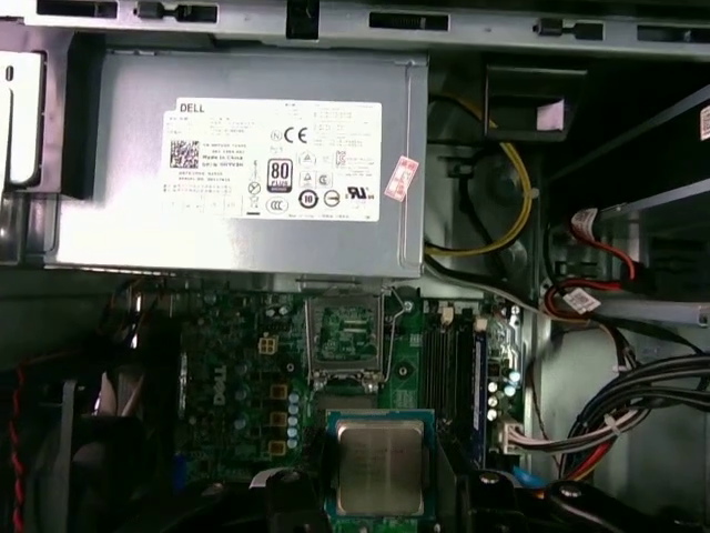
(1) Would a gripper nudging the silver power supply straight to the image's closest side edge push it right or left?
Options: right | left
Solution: left
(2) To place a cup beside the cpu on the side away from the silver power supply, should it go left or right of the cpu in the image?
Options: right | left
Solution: right
